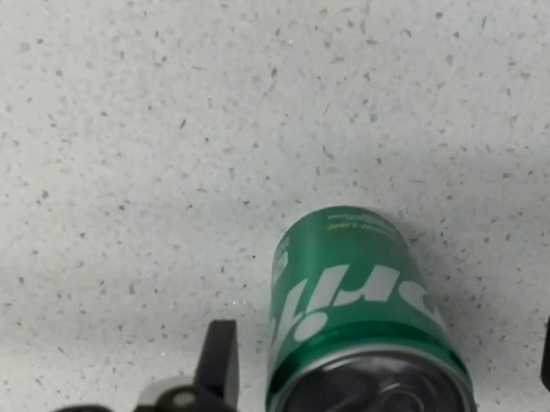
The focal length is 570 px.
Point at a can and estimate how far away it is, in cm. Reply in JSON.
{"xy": [369, 385], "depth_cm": 14.2}
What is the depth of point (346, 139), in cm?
22.1
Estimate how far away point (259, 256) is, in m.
0.24
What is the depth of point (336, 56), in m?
0.21
